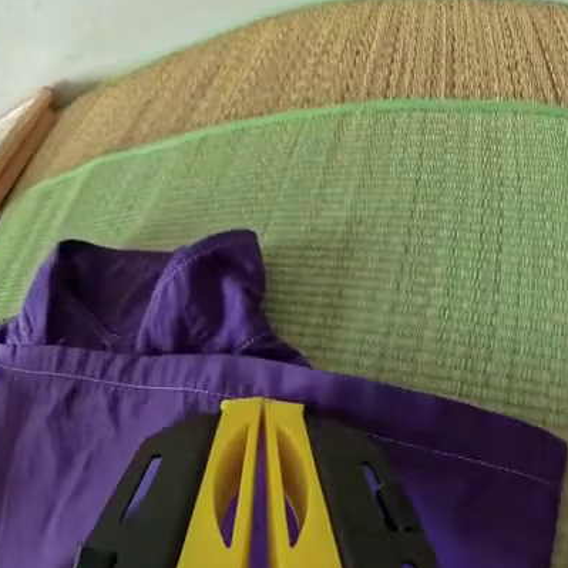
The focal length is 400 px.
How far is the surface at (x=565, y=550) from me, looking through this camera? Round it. 13 cm
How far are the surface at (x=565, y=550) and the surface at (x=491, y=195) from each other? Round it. 21 cm
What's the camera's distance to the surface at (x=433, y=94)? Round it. 33 cm
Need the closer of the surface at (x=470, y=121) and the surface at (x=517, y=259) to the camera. the surface at (x=517, y=259)
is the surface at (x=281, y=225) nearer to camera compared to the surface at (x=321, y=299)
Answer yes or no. no
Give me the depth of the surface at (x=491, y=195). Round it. 25 cm
